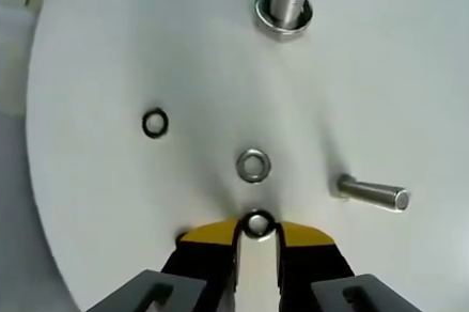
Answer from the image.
How far from the camera would you say the small washer at (253,165) is?
A: 8.4in
B: 5.0in
C: 2.9in

B

how wide would u say the small washer at (253,165) is

0.7in

